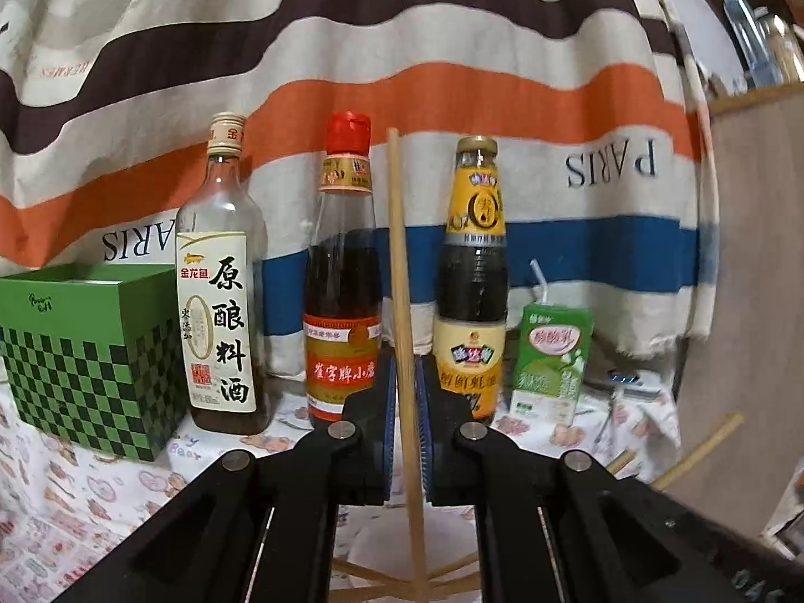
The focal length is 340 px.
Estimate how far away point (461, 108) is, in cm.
26.1
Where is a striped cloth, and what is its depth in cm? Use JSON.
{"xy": [348, 45], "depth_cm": 26.0}
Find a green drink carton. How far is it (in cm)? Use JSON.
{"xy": [553, 354], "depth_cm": 27.4}
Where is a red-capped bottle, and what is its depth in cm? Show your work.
Position in the image: (342, 283)
Edges: (306, 269), (379, 271)
Apparent size = sqrt((379 - 306)**2 + (271 - 269)**2) = 73 px
True size ~ 5.6 cm
Distance from the camera = focal length * true size / apparent size = 340 * 5.6 / 73 = 26.1 cm
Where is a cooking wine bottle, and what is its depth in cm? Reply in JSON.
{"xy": [220, 294], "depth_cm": 22.0}
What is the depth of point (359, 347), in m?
0.24
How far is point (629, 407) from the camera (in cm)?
28.3
